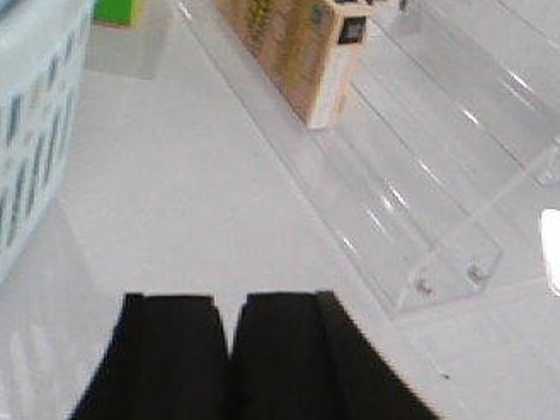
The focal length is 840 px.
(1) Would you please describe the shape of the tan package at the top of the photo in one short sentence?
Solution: It is a rectangular block shape.
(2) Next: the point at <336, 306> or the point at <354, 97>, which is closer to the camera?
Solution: The point at <336, 306>
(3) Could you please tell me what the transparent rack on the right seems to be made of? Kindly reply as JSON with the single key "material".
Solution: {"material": "clear plastic"}
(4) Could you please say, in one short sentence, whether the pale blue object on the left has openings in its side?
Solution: Yes, it has narrow slots in its side.
